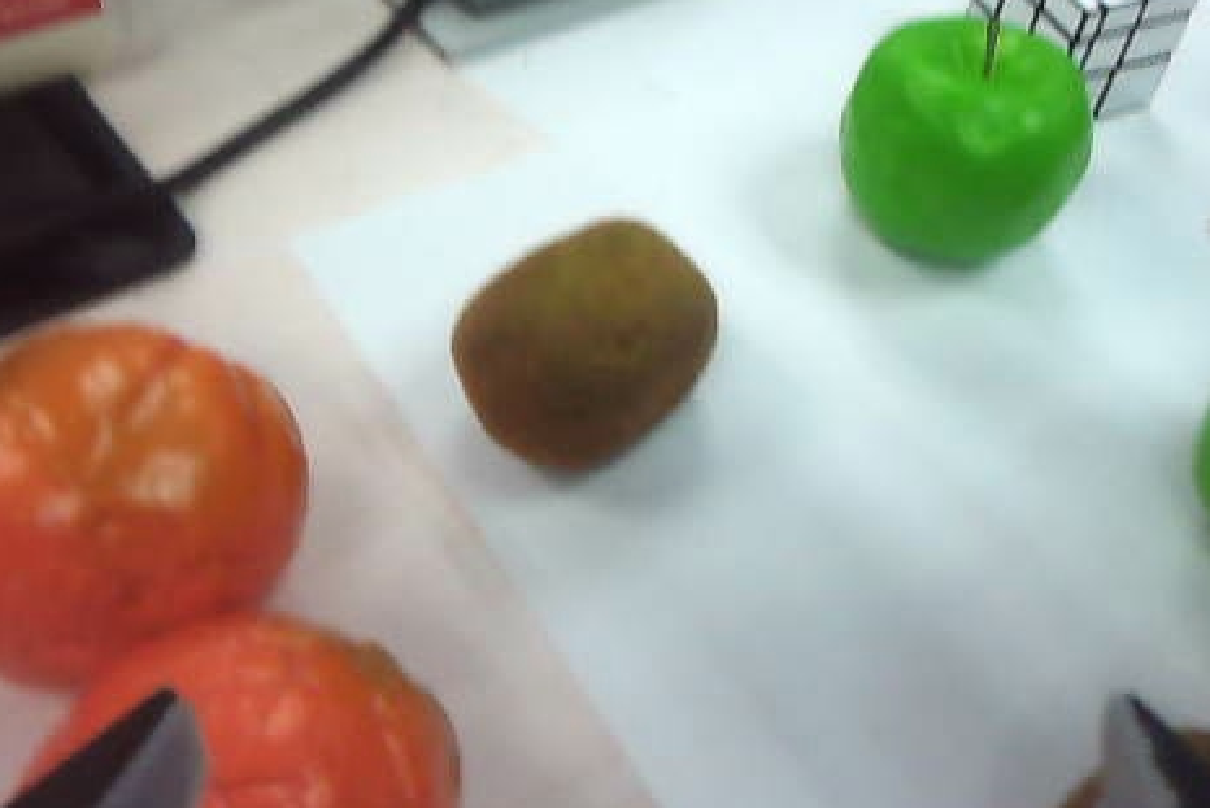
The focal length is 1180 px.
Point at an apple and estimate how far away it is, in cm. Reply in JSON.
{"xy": [964, 138], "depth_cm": 34.4}
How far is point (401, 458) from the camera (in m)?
0.311
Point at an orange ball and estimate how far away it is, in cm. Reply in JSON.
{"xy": [99, 494], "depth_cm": 22.1}
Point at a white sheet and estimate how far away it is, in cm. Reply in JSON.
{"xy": [943, 471], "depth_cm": 33.5}
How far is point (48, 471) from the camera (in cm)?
21.9
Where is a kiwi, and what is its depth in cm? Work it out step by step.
Pixel: (582, 341)
Opposite edges: (485, 431), (683, 255)
Size in the image = √((683 - 485)² + (431 - 255)²) = 265 px
Real size ≈ 6.8 cm
Depth = focal length × real size / size in the image = 1180 × 6.8 / 265 = 30.3 cm
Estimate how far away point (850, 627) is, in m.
0.298
